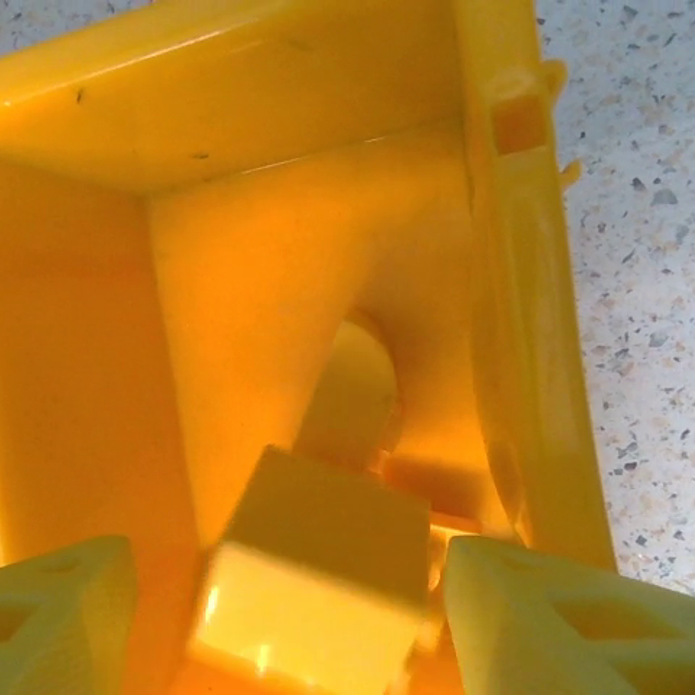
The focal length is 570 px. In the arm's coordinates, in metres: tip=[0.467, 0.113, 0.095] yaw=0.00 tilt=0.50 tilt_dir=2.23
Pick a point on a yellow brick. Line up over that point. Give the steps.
Yellow brick: pixel (314, 592)
Where the gripper would land: (317, 524)
Offset right in the picture ≈ 0.001 m
Offset up in the picture ≈ -0.010 m
Picture right, in the arm's axes = (cos(yaw), sin(yaw)) = (cos(0.00), sin(0.00)) = (1.000, 0.000)
Picture up, in the arm's axes = (-sin(yaw), cos(yaw)) = (0.000, 1.000)
Move = offset right × picture right + offset up × picture up = 0.001 × (1.000, 0.000) + (-0.010) × (0.000, 1.000) = (0.001, -0.010) m
Goal = tip + move = (0.467, 0.113) + (0.001, -0.010) = (0.468, 0.103) m
Distance to move = √(0.001² + (-0.010)²) = 0.010 m
Lined up before moving (within 0.02 m)? 0.010 < 0.02, so yes
